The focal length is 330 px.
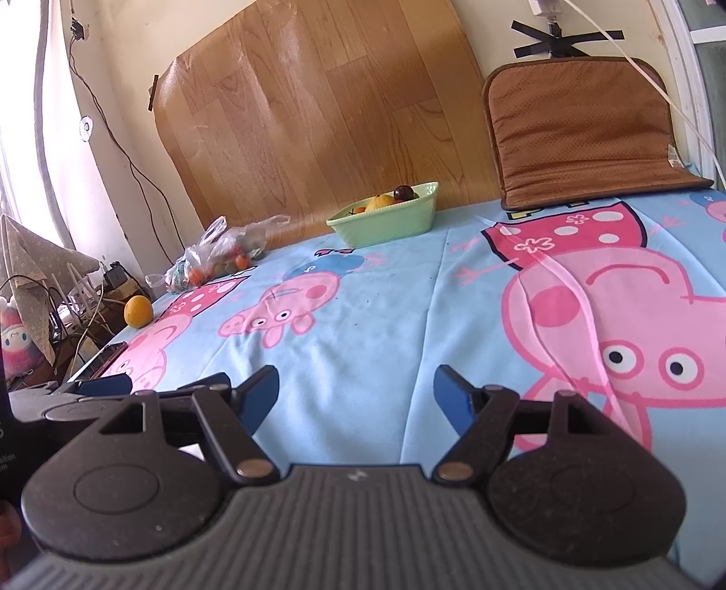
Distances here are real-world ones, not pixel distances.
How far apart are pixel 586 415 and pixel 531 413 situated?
0.019m

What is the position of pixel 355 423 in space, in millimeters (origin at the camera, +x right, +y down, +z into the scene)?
(2, 79, 192)

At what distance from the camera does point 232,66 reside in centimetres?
56.3

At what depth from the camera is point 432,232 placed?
1.451 ft

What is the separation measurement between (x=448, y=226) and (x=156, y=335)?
466 millimetres

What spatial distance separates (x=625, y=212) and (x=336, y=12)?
0.558 metres

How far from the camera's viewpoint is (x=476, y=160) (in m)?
0.536

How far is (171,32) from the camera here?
1.817ft

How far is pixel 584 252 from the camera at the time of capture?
0.829ft

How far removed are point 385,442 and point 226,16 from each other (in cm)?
80.6

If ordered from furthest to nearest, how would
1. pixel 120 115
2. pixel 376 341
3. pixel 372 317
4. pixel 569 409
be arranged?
pixel 120 115 → pixel 372 317 → pixel 376 341 → pixel 569 409

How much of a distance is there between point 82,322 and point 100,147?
46.9 cm

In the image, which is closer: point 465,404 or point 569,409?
point 569,409

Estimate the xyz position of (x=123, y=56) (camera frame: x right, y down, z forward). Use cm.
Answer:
(-65.2, -66.6, 61.6)

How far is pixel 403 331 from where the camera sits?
25.9 cm

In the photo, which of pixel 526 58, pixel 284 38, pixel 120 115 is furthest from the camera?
pixel 120 115

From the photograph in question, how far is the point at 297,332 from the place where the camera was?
32.0 cm

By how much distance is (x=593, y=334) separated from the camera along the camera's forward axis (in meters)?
0.171

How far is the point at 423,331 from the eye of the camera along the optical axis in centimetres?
25.1

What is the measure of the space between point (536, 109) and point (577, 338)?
441 mm

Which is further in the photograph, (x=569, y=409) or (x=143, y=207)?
(x=143, y=207)

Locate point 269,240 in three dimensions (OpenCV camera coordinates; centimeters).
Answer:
(-17.9, -10.9, 70.4)

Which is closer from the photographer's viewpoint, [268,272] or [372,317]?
[372,317]
